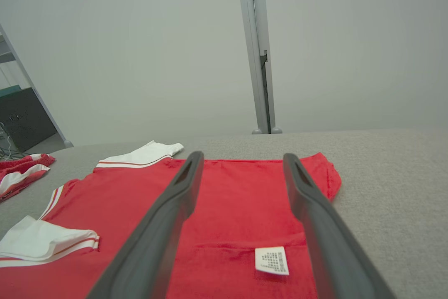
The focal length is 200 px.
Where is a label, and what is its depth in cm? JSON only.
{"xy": [271, 262], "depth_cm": 16.1}
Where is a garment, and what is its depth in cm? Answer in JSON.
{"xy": [242, 220], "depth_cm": 22.8}
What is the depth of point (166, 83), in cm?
71.7
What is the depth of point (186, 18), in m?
0.60
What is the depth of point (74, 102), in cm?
85.1
